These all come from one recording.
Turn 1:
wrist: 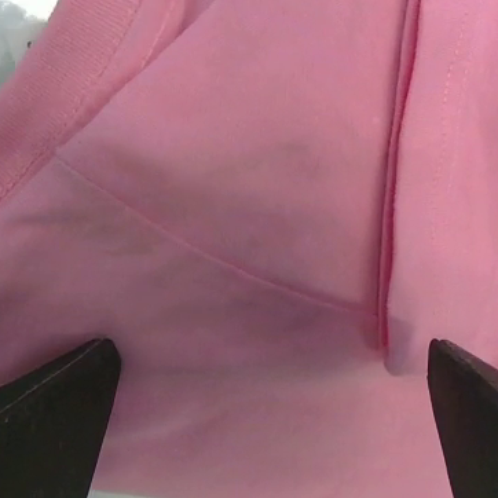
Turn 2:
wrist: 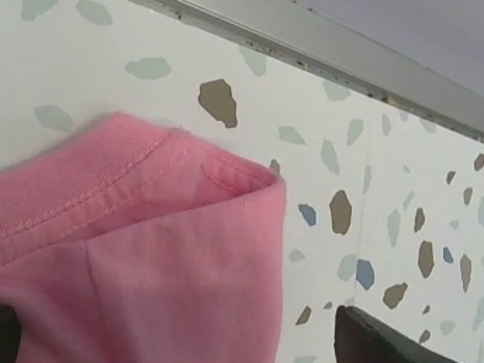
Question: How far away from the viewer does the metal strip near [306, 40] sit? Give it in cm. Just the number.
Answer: 22.7

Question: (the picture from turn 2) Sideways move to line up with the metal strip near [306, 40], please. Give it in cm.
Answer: 5.2 right

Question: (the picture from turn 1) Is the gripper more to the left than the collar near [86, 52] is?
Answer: Nope

